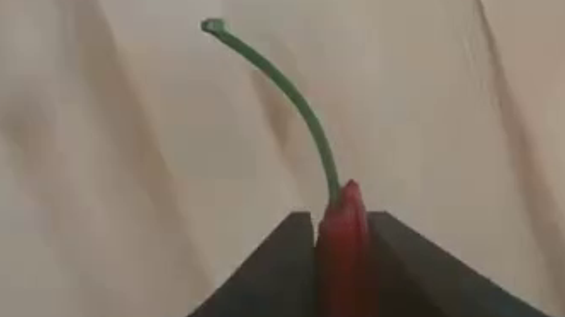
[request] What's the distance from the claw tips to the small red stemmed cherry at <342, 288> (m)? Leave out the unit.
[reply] 0.018
